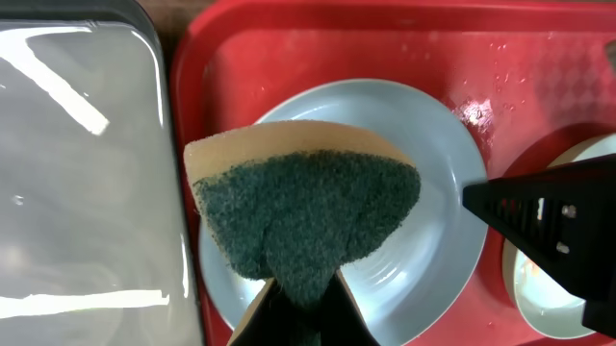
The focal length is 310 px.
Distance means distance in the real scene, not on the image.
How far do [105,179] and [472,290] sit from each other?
10.92 inches

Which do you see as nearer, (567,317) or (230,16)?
(230,16)

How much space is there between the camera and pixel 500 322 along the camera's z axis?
0.904 ft

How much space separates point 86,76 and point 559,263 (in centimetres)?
25.8

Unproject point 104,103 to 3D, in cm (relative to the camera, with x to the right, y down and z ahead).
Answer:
(-10.4, -3.6, 15.8)

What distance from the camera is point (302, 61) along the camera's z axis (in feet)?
0.584

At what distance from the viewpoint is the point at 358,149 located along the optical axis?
76mm

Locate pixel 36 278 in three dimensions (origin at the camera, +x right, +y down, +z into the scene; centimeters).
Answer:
(-15.1, 5.8, 17.1)

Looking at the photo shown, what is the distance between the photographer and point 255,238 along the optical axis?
0.244 feet

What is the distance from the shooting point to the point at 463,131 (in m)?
0.192

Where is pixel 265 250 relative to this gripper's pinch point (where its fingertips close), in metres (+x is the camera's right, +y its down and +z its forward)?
(-0.010, -0.015, -0.020)

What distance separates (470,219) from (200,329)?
197mm

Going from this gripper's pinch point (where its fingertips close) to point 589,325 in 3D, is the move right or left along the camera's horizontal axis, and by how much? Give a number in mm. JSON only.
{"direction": "right", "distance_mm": 128}

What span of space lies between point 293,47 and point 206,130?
67 millimetres

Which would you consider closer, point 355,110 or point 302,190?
point 302,190

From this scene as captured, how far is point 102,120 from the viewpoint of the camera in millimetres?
159

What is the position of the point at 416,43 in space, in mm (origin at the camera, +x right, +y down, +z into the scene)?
(66, -80, 191)

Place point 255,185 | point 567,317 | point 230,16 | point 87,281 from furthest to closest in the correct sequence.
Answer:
point 567,317, point 87,281, point 230,16, point 255,185

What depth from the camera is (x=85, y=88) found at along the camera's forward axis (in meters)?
0.154

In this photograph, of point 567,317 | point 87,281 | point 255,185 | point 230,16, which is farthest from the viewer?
point 567,317

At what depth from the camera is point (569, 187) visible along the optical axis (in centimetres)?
14.9

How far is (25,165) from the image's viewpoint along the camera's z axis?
0.513 ft

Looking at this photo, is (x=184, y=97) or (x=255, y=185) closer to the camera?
(x=255, y=185)

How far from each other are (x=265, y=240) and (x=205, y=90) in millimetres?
121

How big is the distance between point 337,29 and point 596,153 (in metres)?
0.231

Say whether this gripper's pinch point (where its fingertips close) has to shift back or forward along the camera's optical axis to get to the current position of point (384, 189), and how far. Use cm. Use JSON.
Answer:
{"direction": "back", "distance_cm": 1.8}

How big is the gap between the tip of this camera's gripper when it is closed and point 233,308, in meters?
0.125
